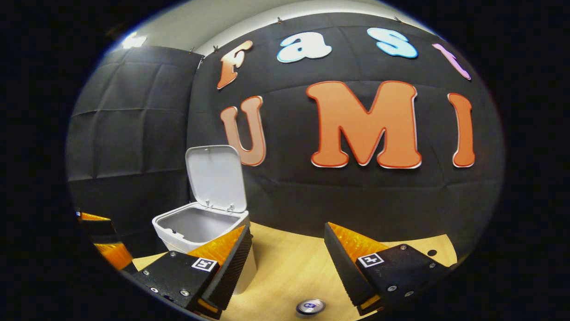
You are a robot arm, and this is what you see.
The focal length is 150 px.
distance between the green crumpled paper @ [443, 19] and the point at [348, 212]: not in this picture
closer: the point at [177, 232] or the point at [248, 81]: the point at [177, 232]
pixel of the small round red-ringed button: not in the image
